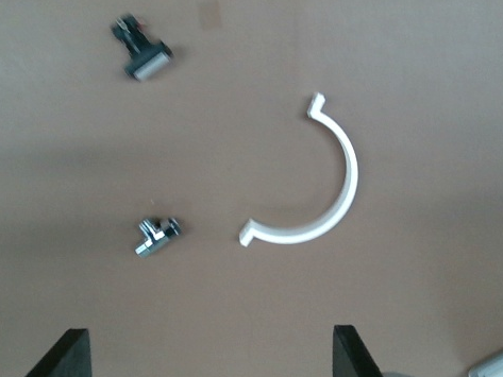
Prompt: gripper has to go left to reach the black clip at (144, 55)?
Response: Yes

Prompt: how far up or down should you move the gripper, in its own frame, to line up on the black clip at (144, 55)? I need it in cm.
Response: Up: 16.9 centimeters

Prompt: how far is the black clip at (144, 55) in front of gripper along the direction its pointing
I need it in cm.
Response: About 28.0 centimeters

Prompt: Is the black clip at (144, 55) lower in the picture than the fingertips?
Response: No

